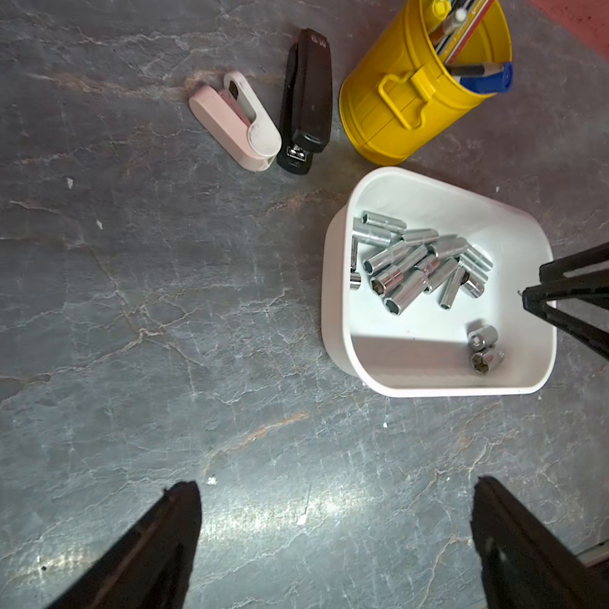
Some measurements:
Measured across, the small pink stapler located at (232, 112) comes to 4.2 cm.
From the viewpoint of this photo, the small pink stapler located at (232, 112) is 25.3 cm away.
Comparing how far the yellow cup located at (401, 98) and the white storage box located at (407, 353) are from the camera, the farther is the white storage box.
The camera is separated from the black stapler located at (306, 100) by 26.0 cm.
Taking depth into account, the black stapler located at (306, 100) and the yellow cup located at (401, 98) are 7.4 cm apart.
